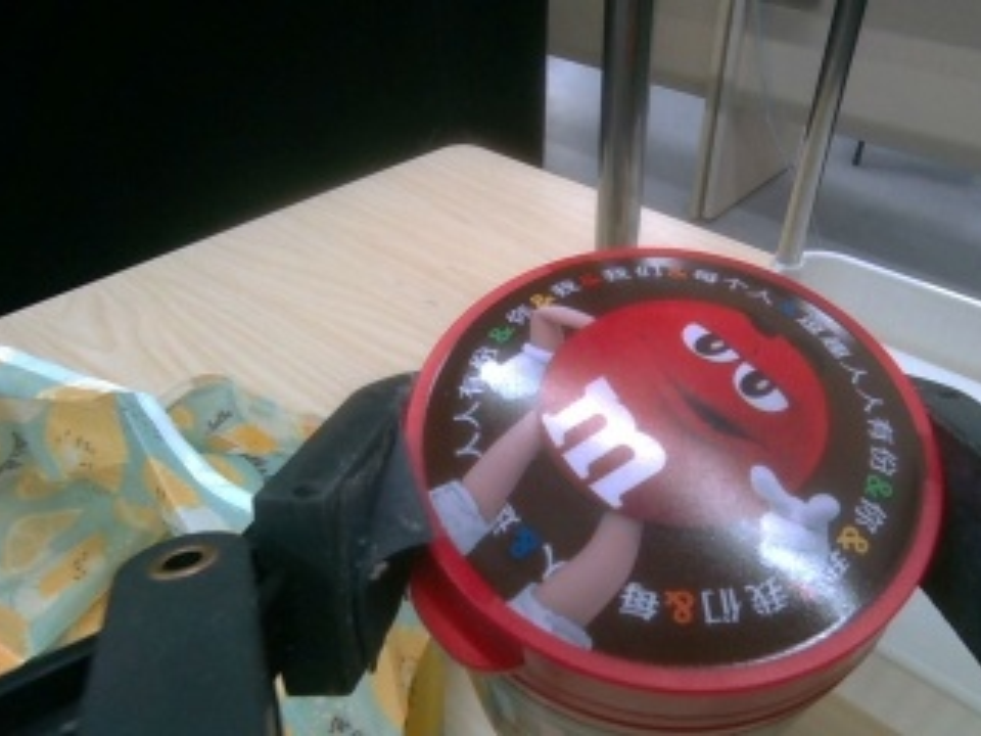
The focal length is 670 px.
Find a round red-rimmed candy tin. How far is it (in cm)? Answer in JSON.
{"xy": [675, 461], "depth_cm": 7.9}
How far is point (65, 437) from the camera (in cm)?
25.6
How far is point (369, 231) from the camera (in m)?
0.505
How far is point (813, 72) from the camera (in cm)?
157.3
